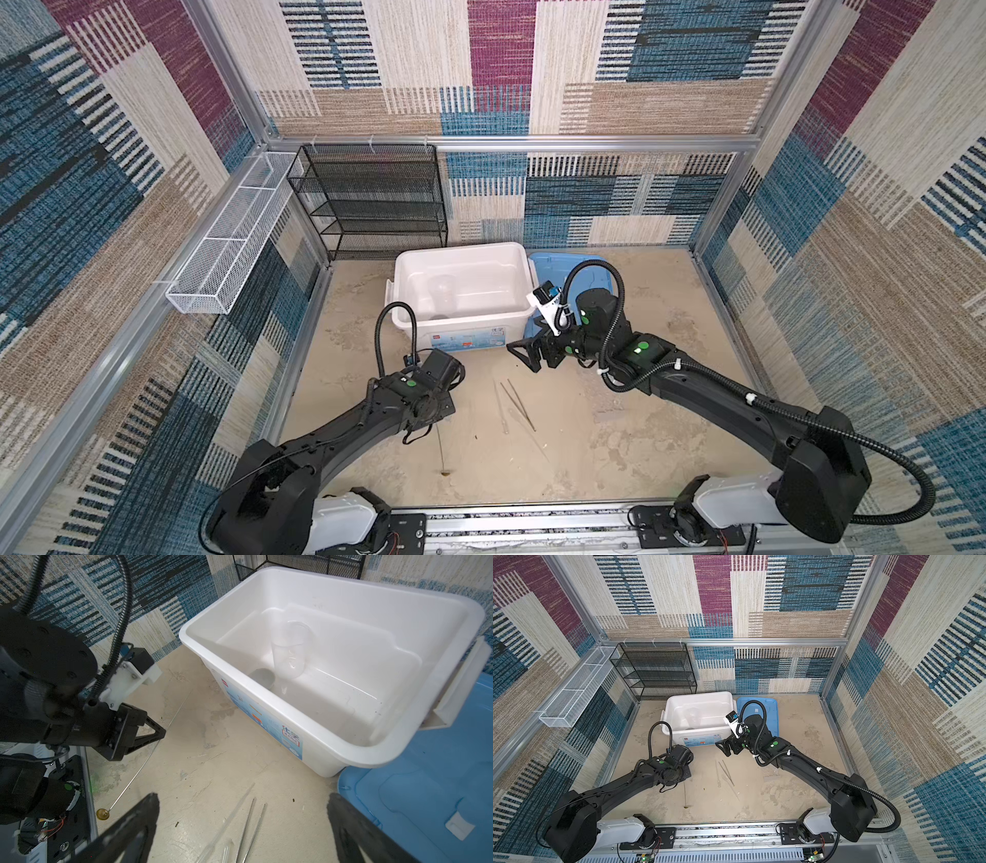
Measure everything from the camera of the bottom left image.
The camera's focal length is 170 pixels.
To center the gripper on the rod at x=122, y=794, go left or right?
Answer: Left
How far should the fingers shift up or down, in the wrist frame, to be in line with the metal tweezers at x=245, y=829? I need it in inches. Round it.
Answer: Down 8 inches
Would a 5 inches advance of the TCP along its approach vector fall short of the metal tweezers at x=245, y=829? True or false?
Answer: False
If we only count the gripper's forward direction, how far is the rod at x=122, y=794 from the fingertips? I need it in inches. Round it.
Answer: 7 inches
